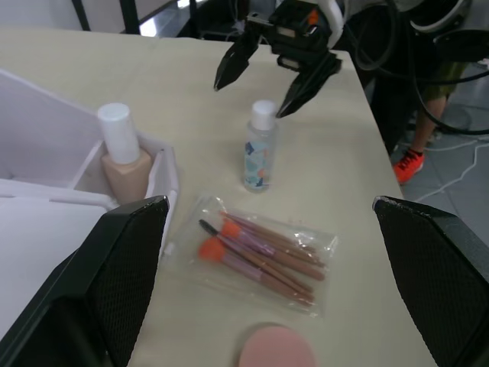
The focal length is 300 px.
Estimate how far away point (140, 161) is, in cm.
25.2
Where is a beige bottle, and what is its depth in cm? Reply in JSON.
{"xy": [126, 164], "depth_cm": 24.2}
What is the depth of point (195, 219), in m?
0.301
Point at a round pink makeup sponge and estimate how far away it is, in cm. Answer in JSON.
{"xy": [276, 345], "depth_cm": 21.7}
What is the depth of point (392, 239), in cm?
8.8
